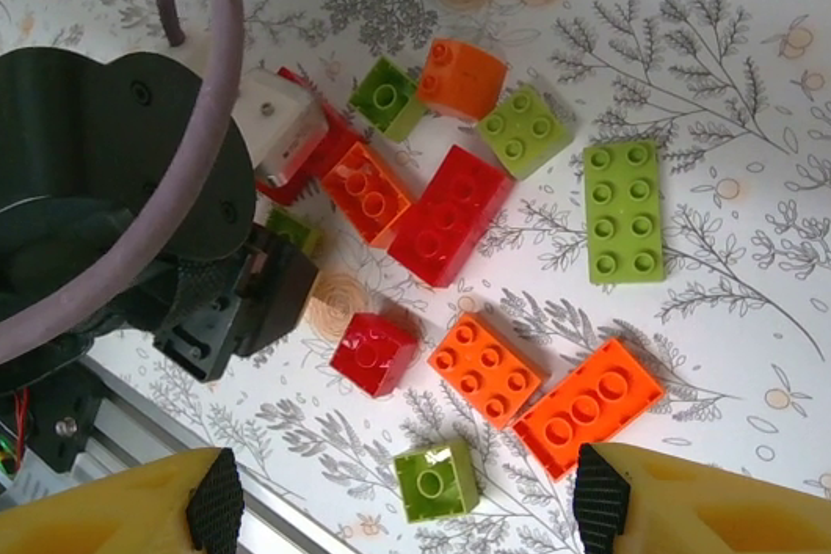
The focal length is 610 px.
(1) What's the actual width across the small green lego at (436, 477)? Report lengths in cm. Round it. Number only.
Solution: 4
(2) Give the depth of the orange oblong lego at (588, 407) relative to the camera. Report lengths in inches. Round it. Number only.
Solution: 11
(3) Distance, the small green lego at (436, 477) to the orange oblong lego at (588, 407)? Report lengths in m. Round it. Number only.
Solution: 0.08
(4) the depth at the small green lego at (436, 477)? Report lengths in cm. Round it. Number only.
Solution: 29
